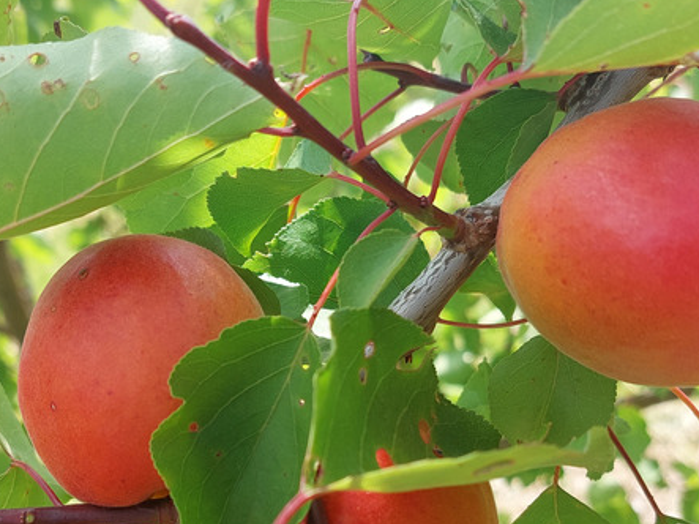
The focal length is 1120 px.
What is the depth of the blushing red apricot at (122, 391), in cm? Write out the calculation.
Edges: (196, 243), (63, 489)
Real size ≈ 4.6 cm
Size in pixels = √((196 - 63)² + (489 - 243)²) = 280 px
Distance from the camera = focal length · real size / size in pixels = 1120 · 4.6 / 280 = 18.4 cm
